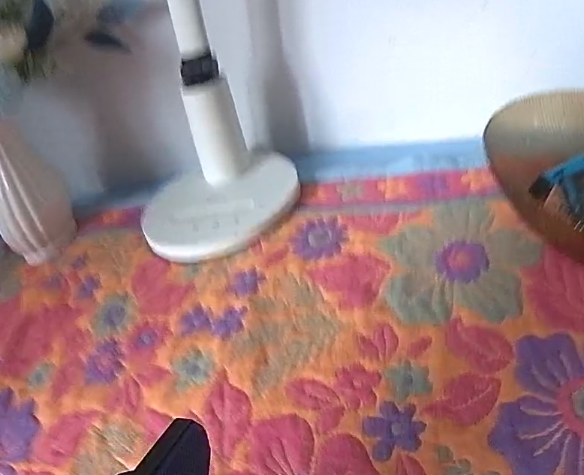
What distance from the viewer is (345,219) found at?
384 mm

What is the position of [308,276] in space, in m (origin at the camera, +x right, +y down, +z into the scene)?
(0.012, 0.028, 0.337)

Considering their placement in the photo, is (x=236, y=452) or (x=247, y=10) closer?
(x=236, y=452)

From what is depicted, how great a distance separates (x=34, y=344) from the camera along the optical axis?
1.140 feet

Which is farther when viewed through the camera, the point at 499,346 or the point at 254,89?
the point at 254,89

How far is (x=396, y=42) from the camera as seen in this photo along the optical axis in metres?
0.435

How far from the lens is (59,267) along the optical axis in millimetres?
428

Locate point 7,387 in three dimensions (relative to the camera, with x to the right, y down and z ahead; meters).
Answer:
(-0.239, 0.109, 0.313)

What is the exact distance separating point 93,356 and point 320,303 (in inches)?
7.00

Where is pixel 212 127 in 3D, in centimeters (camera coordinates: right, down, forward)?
(-7.6, -10.1, 41.9)

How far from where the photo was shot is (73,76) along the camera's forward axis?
48.9 centimetres

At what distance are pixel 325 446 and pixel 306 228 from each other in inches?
7.86

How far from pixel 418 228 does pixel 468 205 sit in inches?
1.97

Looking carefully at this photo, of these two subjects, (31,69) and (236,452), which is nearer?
(236,452)

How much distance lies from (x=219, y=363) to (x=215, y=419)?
41 mm

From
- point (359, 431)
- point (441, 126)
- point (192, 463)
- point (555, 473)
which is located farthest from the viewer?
point (441, 126)

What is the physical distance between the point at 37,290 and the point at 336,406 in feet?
1.068

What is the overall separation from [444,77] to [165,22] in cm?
30.1

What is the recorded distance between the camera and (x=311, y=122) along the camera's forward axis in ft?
1.648

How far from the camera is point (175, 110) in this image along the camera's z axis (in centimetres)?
50.6

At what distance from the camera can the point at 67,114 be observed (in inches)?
20.48

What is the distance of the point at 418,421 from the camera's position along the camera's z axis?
0.728 feet

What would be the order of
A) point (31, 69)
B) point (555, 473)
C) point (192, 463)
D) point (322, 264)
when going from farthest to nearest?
point (31, 69), point (322, 264), point (555, 473), point (192, 463)
